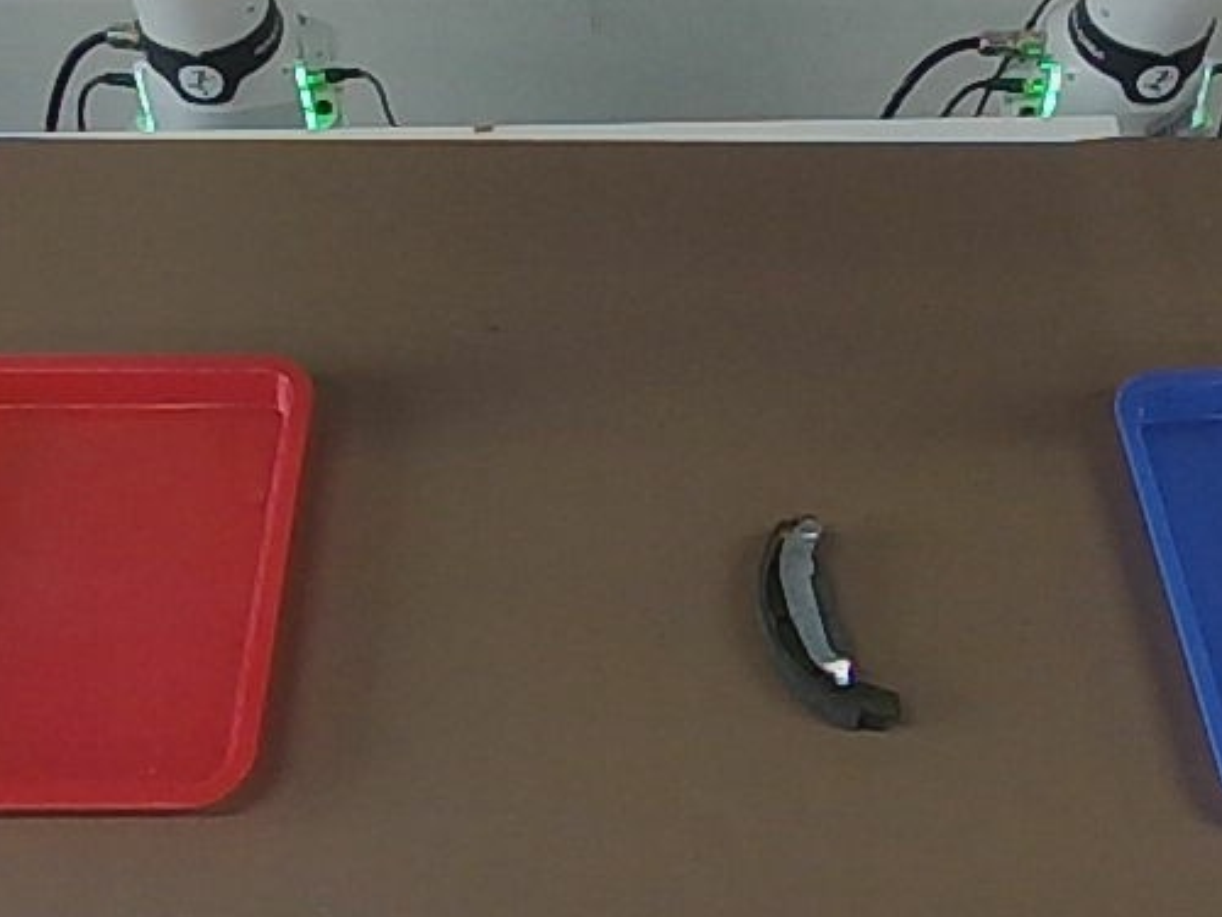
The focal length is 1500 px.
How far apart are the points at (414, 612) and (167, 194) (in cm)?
44.5
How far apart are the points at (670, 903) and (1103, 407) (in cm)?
47.8
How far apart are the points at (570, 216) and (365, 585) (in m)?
0.362
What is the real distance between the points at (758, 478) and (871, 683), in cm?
17.6
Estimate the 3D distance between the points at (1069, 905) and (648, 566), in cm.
33.9
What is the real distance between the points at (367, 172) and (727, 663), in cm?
52.3
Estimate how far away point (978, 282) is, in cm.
116.7
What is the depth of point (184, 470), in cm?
104.6
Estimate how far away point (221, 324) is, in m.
1.128
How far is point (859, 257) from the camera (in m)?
1.175
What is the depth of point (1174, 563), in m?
0.998
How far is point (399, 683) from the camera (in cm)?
95.9
